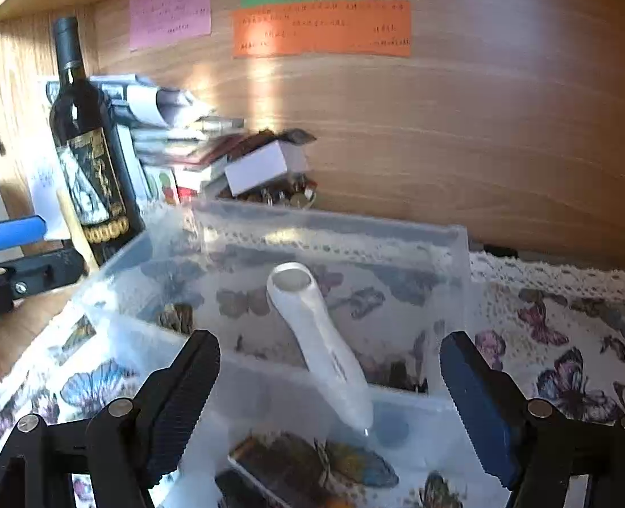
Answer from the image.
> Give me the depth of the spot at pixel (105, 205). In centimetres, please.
Approximately 31.4 centimetres
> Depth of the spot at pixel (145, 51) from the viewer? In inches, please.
Approximately 15.5 inches
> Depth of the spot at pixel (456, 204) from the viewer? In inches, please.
Approximately 14.8 inches
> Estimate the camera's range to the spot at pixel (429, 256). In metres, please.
Approximately 0.344 metres
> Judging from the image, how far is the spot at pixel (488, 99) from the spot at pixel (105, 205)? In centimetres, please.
Approximately 40.5 centimetres
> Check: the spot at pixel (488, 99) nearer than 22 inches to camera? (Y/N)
Y
